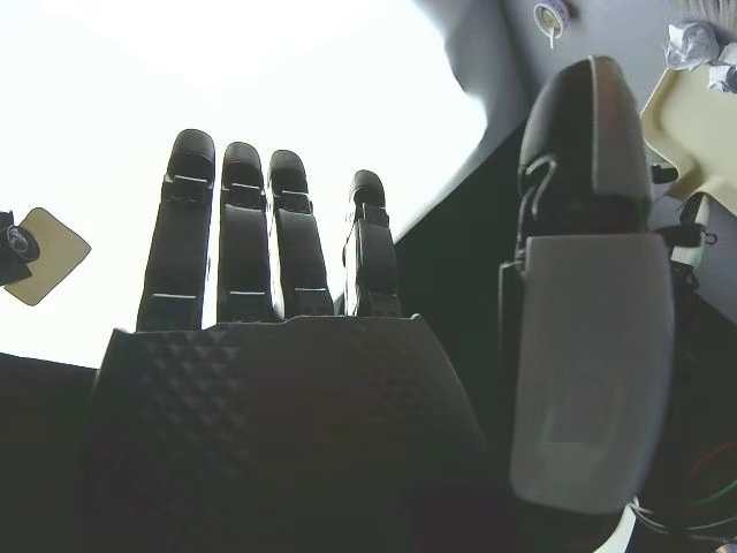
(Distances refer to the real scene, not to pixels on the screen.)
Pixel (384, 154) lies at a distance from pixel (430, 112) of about 9 centimetres.
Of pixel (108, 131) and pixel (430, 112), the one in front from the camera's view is pixel (108, 131).
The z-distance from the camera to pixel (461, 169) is 64 centimetres.
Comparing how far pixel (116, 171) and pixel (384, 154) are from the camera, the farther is pixel (384, 154).
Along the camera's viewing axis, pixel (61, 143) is 38 centimetres out.
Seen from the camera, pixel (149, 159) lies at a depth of 43 centimetres.
